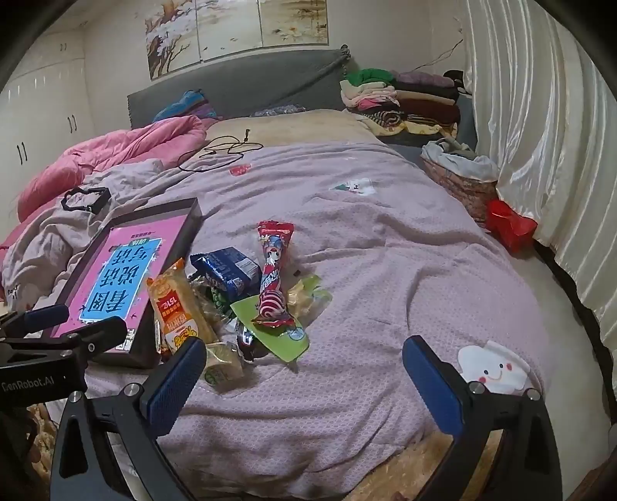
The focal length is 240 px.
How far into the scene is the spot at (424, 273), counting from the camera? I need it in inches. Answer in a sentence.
The range from the camera to the spot at (424, 273) is 10.0 inches.
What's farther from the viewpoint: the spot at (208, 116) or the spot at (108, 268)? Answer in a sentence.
In terms of distance to the camera, between the spot at (208, 116) and the spot at (108, 268) the larger belongs to the spot at (208, 116).
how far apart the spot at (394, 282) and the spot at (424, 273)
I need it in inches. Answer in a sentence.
distance from the spot at (394, 282) to the spot at (424, 273) is roughly 1.7 inches
